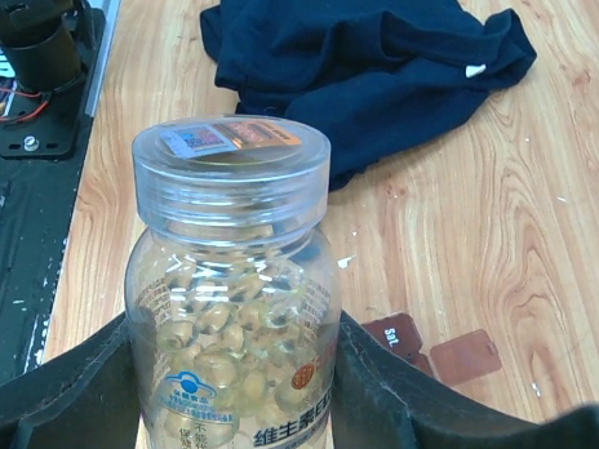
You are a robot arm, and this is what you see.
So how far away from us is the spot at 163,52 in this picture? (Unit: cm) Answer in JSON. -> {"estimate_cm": 51.8}
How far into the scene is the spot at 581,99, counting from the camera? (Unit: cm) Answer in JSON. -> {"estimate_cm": 49.0}
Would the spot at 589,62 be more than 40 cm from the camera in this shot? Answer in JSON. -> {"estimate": true}
